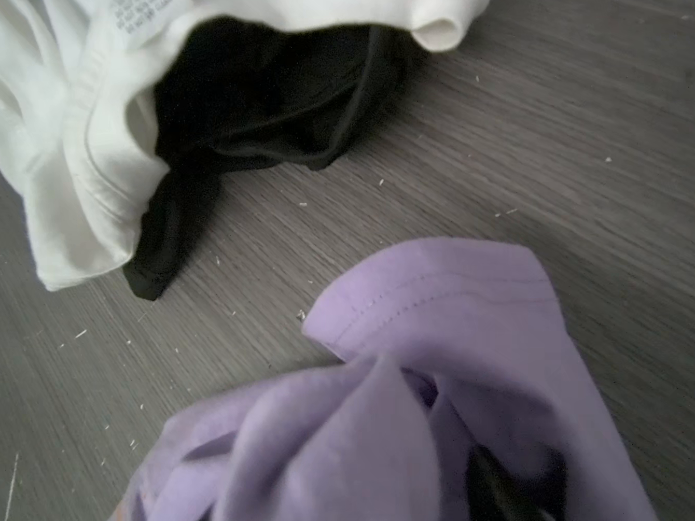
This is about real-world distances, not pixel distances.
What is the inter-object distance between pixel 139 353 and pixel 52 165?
0.343 ft

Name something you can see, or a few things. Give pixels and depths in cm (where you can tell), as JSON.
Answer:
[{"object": "rumpled off-white garment", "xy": [58, 111]}, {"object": "printed label", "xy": [140, 0], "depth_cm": 11.4}]

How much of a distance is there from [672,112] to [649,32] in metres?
0.035

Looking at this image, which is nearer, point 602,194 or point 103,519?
point 602,194

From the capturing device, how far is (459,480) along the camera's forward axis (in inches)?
3.68

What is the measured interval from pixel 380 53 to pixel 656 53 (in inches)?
4.44

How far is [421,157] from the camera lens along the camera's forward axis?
0.162m

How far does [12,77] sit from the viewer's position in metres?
0.163

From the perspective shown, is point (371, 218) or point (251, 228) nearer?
point (371, 218)

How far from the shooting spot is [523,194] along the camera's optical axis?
0.140 m

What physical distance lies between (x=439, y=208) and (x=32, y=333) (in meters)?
0.273

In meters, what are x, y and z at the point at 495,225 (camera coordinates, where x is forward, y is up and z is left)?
(0.142, 0.013, -0.062)

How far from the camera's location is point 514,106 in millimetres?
150

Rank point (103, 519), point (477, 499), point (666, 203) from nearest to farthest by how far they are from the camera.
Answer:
point (477, 499), point (666, 203), point (103, 519)

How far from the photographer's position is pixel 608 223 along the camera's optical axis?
4.93 inches

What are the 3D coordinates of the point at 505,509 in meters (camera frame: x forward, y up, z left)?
(0.070, -0.049, -0.033)

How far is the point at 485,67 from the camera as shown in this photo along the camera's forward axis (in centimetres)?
15.9

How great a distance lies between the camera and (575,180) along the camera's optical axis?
13.3cm
